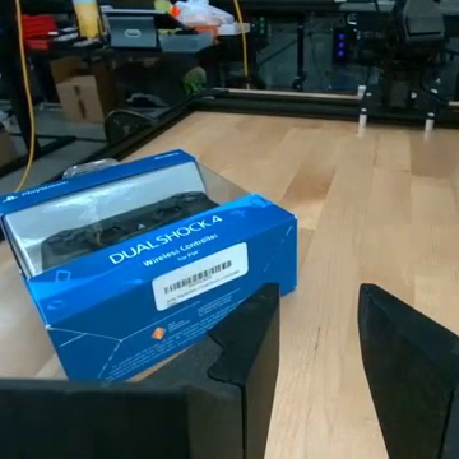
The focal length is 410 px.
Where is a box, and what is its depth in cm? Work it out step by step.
Location: (149, 260)
Edge pixels: (33, 300), (266, 199)
Apparent size = √((266 − 33)² + (300 − 199)²) = 254 px
True size ≈ 16.7 cm
Distance = focal length × true size ÷ apparent size = 410 × 16.7 ÷ 254 = 27.0 cm
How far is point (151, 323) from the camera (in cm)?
25.2
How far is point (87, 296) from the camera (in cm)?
22.6
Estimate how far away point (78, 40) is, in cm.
207.0
